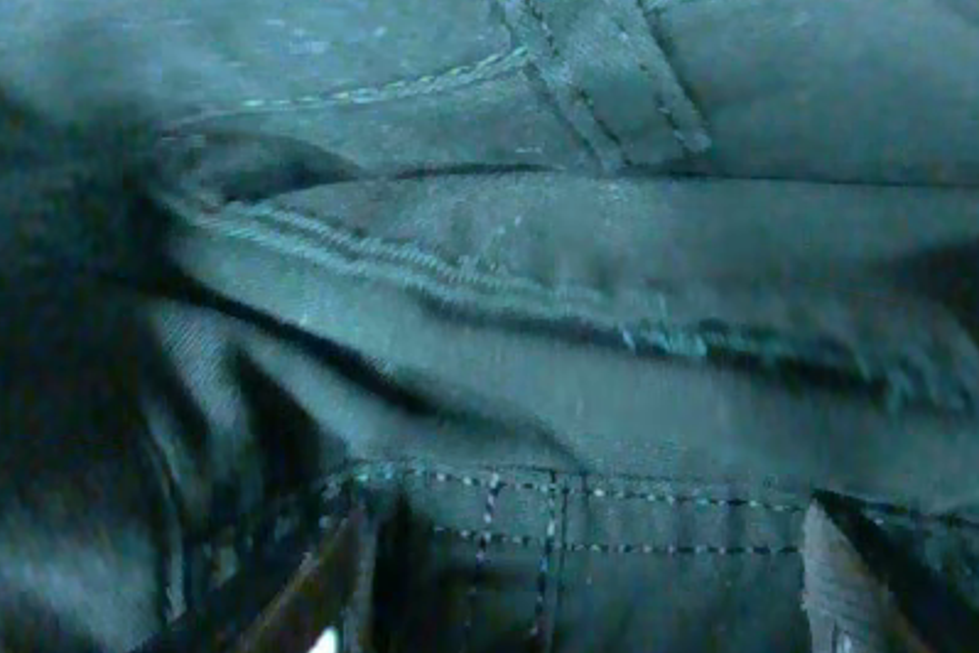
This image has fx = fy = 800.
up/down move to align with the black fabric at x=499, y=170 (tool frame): 3 centimetres up.
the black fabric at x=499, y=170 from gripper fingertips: 5 centimetres.
